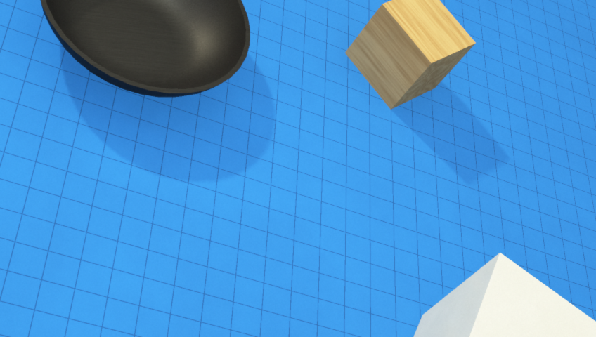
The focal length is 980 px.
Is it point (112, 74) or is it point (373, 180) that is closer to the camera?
point (112, 74)

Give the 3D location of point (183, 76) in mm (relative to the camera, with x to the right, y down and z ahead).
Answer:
(-69, -55, 590)

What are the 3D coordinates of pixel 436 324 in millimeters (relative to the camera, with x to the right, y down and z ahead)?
(77, 87, 544)

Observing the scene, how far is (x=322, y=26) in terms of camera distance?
0.69 m

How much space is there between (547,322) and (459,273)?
108mm

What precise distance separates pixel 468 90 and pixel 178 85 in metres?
0.24

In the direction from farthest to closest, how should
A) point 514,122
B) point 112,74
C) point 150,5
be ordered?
point 514,122
point 150,5
point 112,74

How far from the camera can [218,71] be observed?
0.59 m

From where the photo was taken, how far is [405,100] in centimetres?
67.7

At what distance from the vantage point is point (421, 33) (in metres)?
0.65

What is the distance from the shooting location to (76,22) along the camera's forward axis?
580 millimetres

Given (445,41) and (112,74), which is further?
(445,41)

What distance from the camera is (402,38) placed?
0.64 meters

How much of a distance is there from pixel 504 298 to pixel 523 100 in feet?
0.90

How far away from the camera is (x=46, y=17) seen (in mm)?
538

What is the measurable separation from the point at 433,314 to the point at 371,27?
0.669 feet

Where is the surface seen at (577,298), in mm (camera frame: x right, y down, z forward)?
(185, 86, 650)

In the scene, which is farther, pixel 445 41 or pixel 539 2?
pixel 539 2

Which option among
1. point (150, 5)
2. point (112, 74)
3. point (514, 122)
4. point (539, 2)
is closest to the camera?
point (112, 74)

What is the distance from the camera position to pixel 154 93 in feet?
1.79

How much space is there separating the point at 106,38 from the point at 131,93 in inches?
1.53

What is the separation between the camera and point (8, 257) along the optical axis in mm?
482

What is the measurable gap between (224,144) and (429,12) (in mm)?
178
